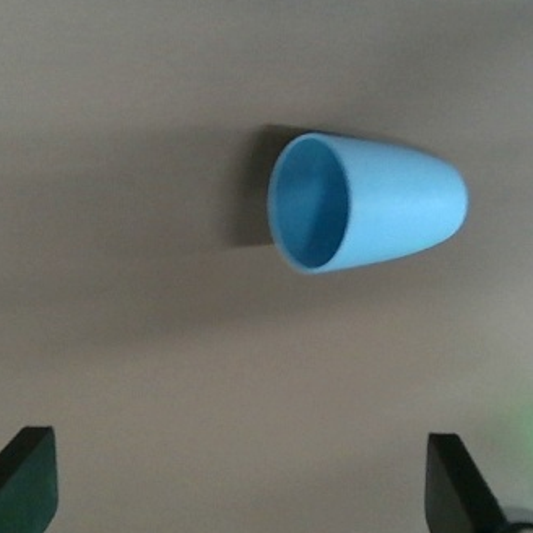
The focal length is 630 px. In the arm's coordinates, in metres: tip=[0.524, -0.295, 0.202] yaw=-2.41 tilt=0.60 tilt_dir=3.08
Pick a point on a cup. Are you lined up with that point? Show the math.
Cup: pixel (353, 202)
Spot straight below the gripper: (89, 183)
Offset right in the image: about 0.119 m
Offset up in the image: about -0.010 m
Image right, in the arm's axes = (cos(yaw), sin(yaw)) = (cos(-2.41), sin(-2.41)) = (-0.744, -0.668)
Image up, in the arm's axes = (-sin(yaw), cos(yaw)) = (0.668, -0.744)
Move = offset right * image right + offset up * image up = 0.119 * (-0.744, -0.668) + (-0.010) * (0.668, -0.744) = (-0.095, -0.072) m
Target = tip + move = (0.524, -0.295) + (-0.095, -0.072) = (0.429, -0.367) m
Distance to move = sqrt((-0.095)^2 + (-0.072)^2) = 0.119 m
Lined up (within 0.02 m)? 0.119 >= 0.02, so no
